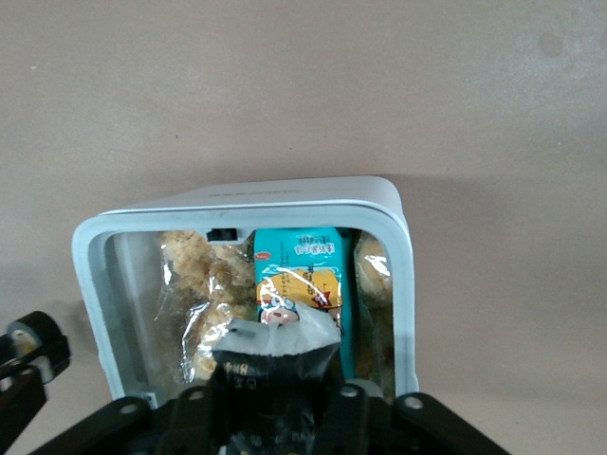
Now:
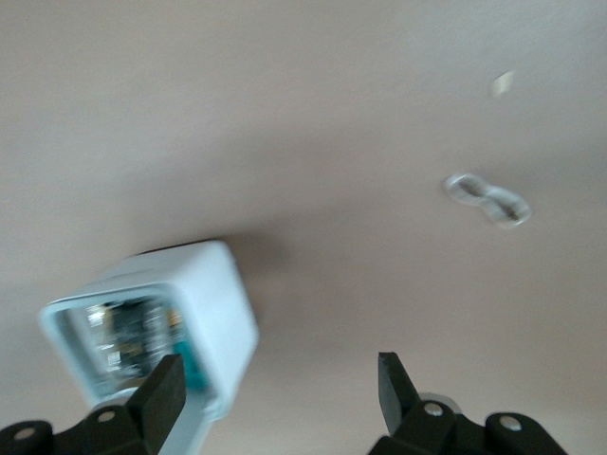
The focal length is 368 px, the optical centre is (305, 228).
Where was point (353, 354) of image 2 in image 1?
[559, 410]
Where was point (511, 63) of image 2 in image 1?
out of view
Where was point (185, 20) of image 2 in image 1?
out of view
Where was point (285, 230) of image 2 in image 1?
[516, 178]
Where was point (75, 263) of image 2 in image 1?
[122, 186]
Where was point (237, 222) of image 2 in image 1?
[430, 150]
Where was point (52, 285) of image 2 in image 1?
[77, 217]
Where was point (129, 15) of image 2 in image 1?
out of view
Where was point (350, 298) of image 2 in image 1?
[593, 314]
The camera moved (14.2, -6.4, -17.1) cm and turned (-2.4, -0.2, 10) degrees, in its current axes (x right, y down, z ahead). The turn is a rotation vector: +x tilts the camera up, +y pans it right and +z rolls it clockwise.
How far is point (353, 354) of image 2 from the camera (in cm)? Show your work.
Same point in image 1: (559, 410)
Lens distortion: small
Without the rotation = (559, 410) rotated by (2.4, 0.2, -10) degrees = (583, 346)
Shift in x = 583 − 353 = 230 px
Pixels from centre = 583 − 305 = 278 px
Depth = (focal length × move right − pixels from centre × move ahead) / shift = (368 × 14.2 − 278 × (-17.1)) / 230 = (5225.6 − (-4753.8)) / 230 = 9979.4 / 230 = 43.4 cm
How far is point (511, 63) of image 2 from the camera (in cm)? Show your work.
Same point in image 1: out of view, so can't triangulate
Estimated depth ≈ 29.9 cm
